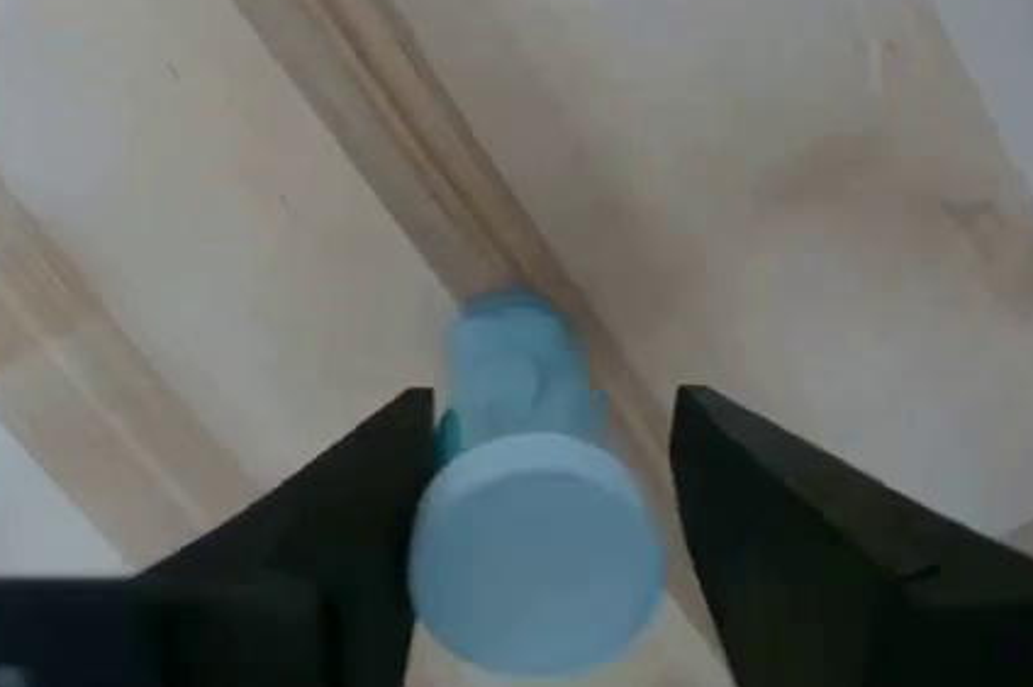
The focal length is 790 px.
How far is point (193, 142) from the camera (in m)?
0.13
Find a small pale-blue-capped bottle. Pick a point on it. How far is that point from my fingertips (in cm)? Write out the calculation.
Where the fingertips would meet: pixel (558, 424), depth ≈ 10.9 cm
Small pale-blue-capped bottle: pixel (534, 559), depth ≈ 8.0 cm
Ahead = object depth − fingertip depth = 8.0 − 10.9 = -2.9 cm
Right of the fingertips ≈ -0.5 cm
Down from the fingertips ≈ 0.9 cm
Straight-line distance = √(ahead² + right² + down²) = √((-2.9)² + (-0.5)² + 0.9²) = 3.1 cm
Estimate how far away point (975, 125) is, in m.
0.12
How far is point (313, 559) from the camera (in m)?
0.06
